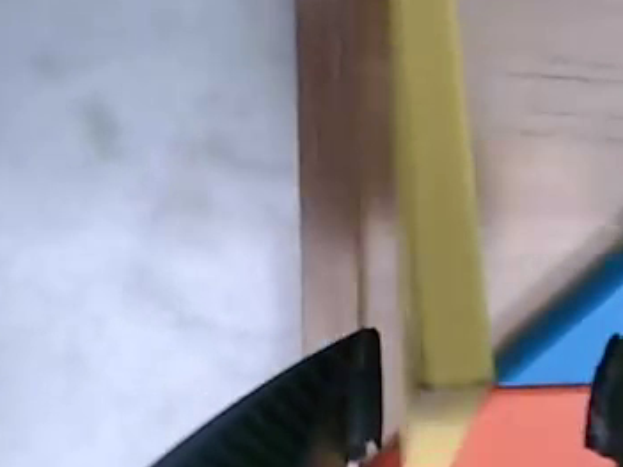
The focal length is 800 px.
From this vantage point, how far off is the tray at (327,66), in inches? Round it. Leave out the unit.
5
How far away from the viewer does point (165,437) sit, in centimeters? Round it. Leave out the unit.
16
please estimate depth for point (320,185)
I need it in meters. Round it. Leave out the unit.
0.13
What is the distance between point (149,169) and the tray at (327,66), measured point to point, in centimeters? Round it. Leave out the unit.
4
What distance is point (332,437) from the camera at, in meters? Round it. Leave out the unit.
0.11
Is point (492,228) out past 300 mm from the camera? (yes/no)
No
